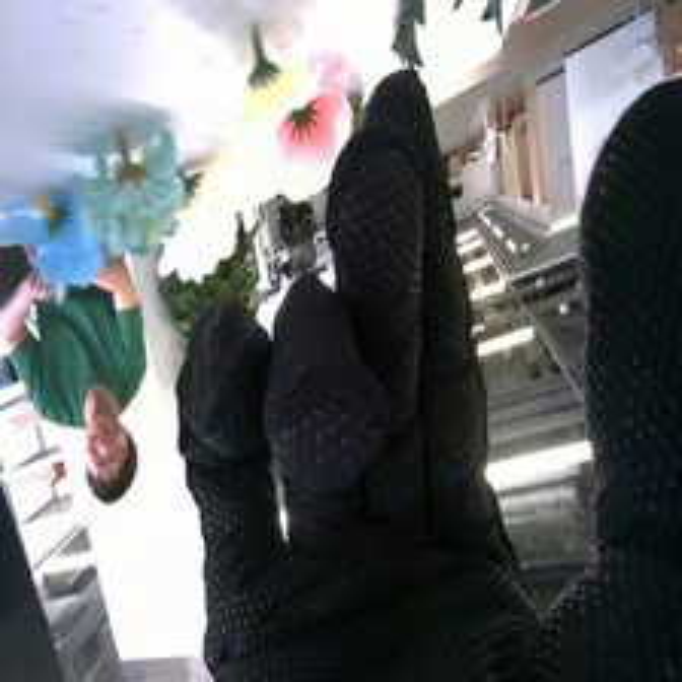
(1) What's the camera depth reading for the spot at pixel column 342, row 129 in inches?
Solution: Roughly 8.0 inches
(2) I need to know: is the spot at pixel column 296, row 257 over 300 inches from the camera?
Solution: No
(3) How much distance separates the camera from the red-pink flower near column 312, row 129 in inches?
Solution: Roughly 7.8 inches
(4) Any idea how far the blue flower near column 71, row 245 is from the spot at pixel column 324, row 86 in inches?
Solution: Roughly 5.8 inches
(5) Estimate how far from the lens the blue flower near column 71, row 245 is. [inches]
Solution: Roughly 7.2 inches
(6) Compare the depth of the spot at pixel column 324, row 86 and the teal flower near column 135, row 193. Which is farther?
Solution: The spot at pixel column 324, row 86
(7) which is deeper the spot at pixel column 38, row 205 or the spot at pixel column 190, row 245
Solution: The spot at pixel column 190, row 245
(8) Can you tell if the spot at pixel column 168, row 449 is more than 80 inches away from the camera?
Solution: Yes
